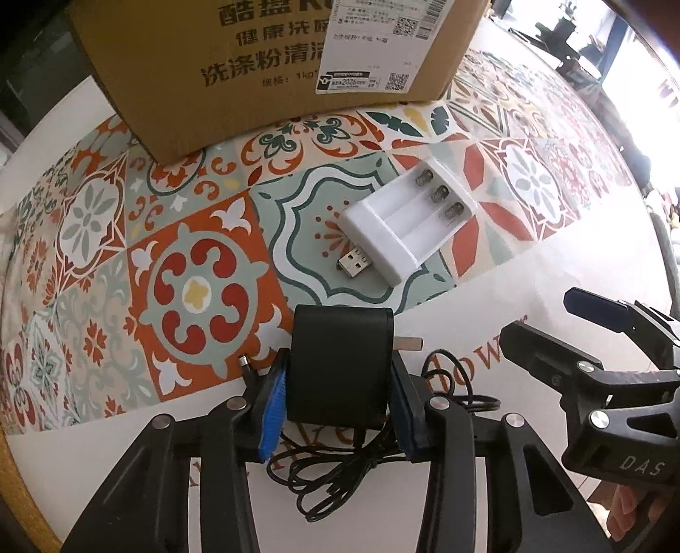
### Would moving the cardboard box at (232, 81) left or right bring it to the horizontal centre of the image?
Right

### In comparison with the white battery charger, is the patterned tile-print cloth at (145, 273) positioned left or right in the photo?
Left

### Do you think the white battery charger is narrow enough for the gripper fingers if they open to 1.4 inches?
No

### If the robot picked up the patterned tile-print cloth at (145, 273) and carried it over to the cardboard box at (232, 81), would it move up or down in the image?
Up

